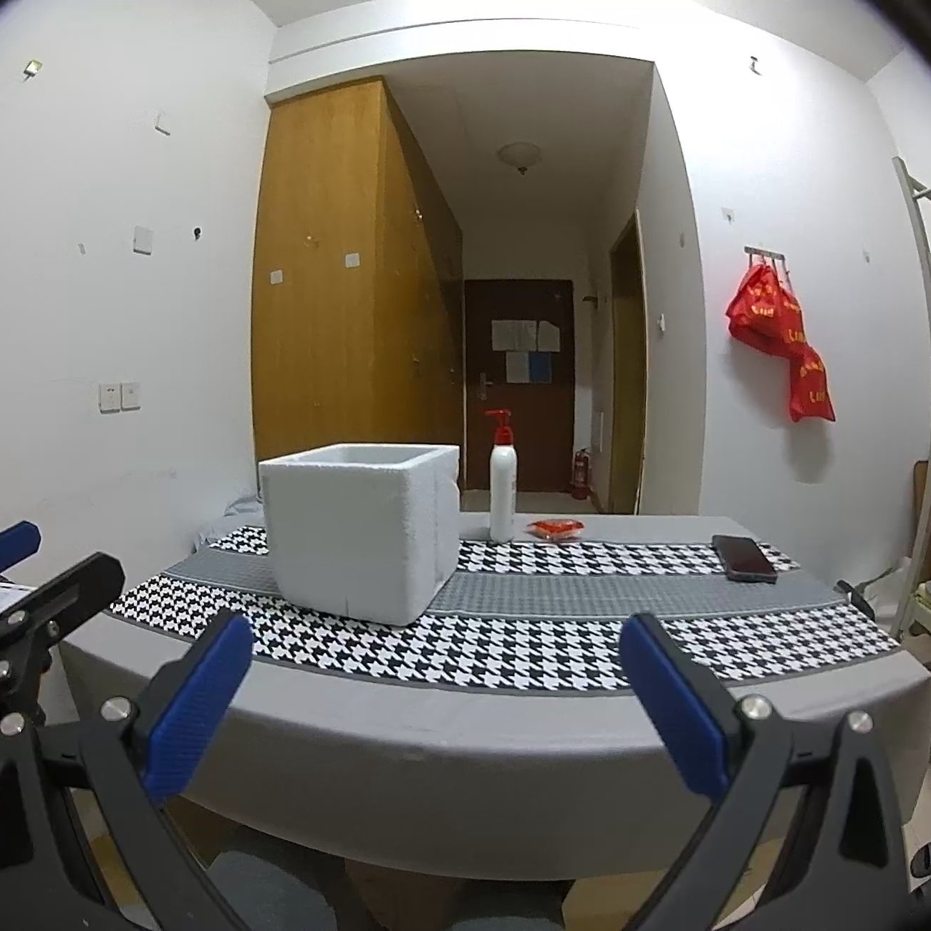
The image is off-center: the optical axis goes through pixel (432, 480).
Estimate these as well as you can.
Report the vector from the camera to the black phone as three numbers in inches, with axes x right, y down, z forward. 17.2, 4.1, 19.9
